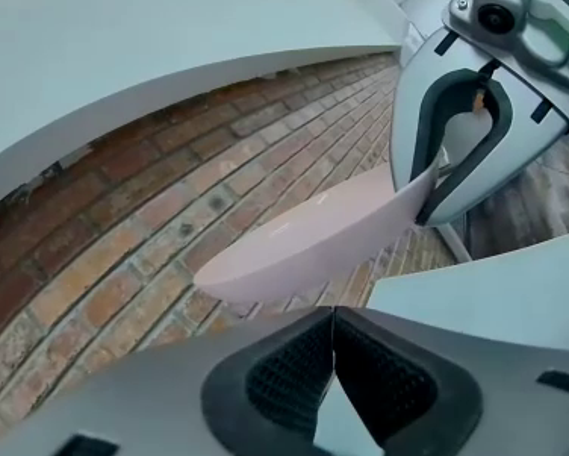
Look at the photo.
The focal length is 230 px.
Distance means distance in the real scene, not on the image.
(1) need distance the spot at (530, 96) to the spot at (418, 94)
Spell it out.
Solution: six centimetres
(2) need distance the spot at (317, 182) to the spot at (519, 321)
Spell it out.
Solution: sixty-four centimetres
(3) need distance the spot at (183, 159) to the spot at (500, 297)
Spell it out.
Solution: seventy-four centimetres
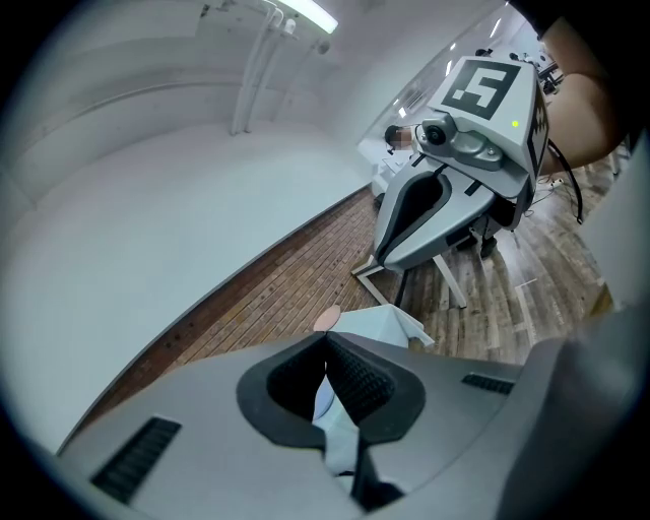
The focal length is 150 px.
(4) need distance the spot at (244, 313) to the spot at (440, 247)
Spell it out.
Solution: one hundred seventeen centimetres
(5) need distance the spot at (233, 194) to the spot at (347, 151)
Spell it out.
Solution: two hundred eighty-four centimetres
(6) need distance the spot at (317, 311) to the spot at (386, 122)
Spell it out.
Solution: three hundred eighty-two centimetres
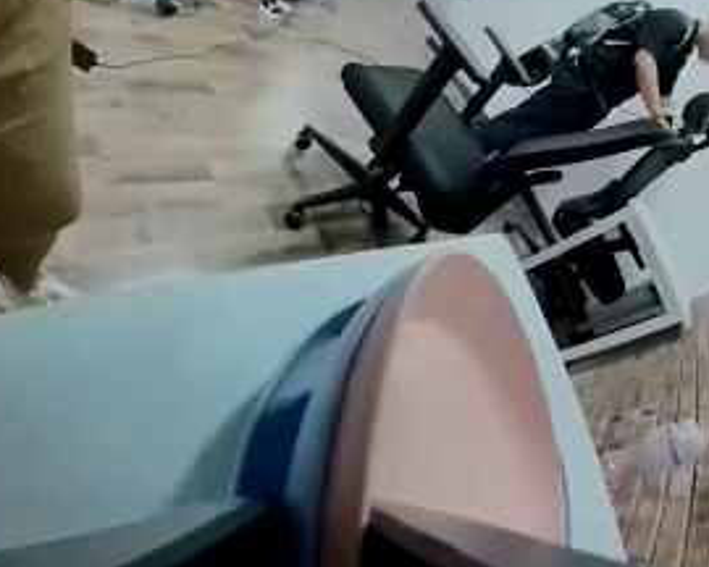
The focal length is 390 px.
(7) need distance the spot at (132, 153) to the spot at (668, 211)
Spell it out.
Solution: three hundred five centimetres
(8) need distance the spot at (615, 431) to the spot at (148, 51)
Spell it out.
Solution: two hundred twenty centimetres
(9) need distance the spot at (27, 363) to the spot at (214, 484)
Spell it out.
Solution: nine centimetres
